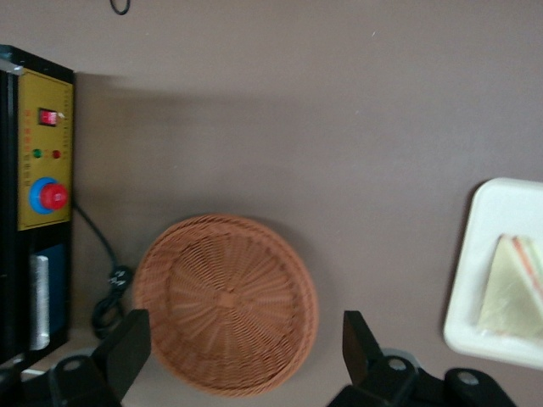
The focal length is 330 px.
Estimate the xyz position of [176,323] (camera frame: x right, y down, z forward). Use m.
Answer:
(-0.166, 0.198, 0.563)

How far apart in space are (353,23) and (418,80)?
12.5cm

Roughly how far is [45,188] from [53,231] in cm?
8.1

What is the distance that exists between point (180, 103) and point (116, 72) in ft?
0.400

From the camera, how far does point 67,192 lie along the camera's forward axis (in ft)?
1.816

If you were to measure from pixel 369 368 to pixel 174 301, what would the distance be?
0.505 meters

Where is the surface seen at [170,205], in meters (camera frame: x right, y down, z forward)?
(-0.174, -0.004, 0.552)

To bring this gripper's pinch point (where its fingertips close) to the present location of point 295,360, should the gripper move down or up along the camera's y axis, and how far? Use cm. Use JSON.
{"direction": "down", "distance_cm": 17.8}

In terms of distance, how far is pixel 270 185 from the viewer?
1.714 feet

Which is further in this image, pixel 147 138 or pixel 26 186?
pixel 147 138

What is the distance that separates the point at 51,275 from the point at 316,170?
453 millimetres

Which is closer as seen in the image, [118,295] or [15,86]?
[15,86]

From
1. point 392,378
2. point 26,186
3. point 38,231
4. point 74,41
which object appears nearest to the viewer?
point 392,378

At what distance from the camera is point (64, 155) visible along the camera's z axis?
0.534 meters

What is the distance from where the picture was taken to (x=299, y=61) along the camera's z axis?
0.493 metres

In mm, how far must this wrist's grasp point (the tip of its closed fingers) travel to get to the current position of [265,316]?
392

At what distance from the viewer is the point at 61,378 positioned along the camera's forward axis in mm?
97

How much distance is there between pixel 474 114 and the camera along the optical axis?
1.523ft

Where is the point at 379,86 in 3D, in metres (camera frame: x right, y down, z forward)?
(0.155, -0.177, 0.480)

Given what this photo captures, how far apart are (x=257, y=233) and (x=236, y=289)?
0.399 ft

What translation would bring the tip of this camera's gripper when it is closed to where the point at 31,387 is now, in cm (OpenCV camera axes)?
(-6.1, 0.2, -6.4)

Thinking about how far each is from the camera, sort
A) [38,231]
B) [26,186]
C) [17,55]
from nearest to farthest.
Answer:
[17,55] → [26,186] → [38,231]

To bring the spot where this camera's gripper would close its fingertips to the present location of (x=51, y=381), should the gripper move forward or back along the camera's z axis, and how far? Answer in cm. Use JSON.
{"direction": "back", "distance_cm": 6.7}

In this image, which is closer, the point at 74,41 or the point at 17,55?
the point at 17,55

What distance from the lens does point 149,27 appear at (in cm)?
52.2

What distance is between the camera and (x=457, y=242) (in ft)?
1.602

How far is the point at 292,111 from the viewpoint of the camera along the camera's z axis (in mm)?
503
